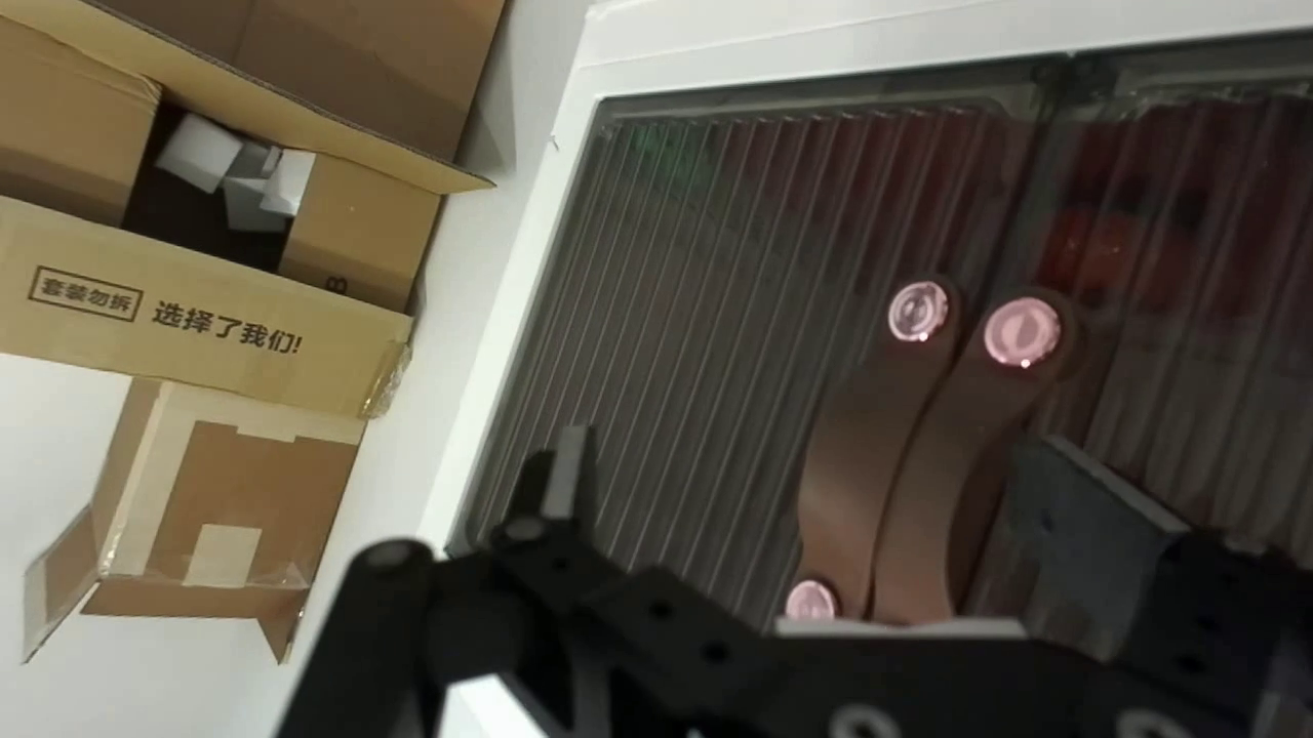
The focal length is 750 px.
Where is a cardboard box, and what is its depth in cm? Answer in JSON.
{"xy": [193, 541], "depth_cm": 98.9}
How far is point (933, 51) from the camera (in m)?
0.183
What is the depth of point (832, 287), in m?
0.192
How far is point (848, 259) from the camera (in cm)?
19.0
